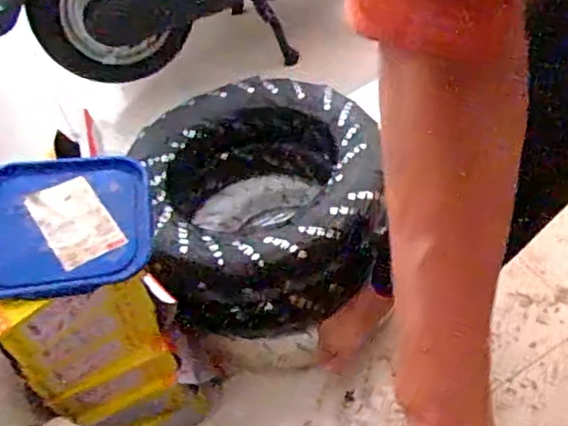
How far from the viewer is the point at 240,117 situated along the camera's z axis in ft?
3.741

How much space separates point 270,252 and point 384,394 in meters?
0.323

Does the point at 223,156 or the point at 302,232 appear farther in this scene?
the point at 223,156

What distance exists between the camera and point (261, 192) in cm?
122.6

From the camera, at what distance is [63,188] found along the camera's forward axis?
78.6cm

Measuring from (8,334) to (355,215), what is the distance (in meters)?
0.485

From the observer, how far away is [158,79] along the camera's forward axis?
1.707 m

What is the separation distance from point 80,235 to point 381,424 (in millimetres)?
547

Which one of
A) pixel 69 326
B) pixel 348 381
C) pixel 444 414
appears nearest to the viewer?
pixel 444 414

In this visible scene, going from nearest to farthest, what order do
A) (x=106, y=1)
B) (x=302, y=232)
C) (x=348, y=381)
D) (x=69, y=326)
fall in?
(x=69, y=326) → (x=302, y=232) → (x=348, y=381) → (x=106, y=1)

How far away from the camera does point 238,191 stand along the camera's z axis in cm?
120.8

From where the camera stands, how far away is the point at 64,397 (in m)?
0.810

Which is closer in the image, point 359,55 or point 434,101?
point 434,101

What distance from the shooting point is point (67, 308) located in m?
0.721

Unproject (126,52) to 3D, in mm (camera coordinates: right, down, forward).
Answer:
(-394, -404, 1549)

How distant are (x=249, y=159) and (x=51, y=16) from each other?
1.923 feet

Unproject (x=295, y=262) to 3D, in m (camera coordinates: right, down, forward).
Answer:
(0.018, 0.073, 0.857)

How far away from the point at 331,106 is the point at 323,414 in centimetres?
54.1

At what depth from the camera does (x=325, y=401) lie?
0.978m

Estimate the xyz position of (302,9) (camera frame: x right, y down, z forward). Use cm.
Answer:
(5.4, -55.2, 161.4)

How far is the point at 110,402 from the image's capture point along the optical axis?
873 mm

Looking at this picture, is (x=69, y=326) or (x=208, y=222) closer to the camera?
(x=69, y=326)

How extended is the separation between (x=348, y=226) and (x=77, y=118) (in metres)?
1.889
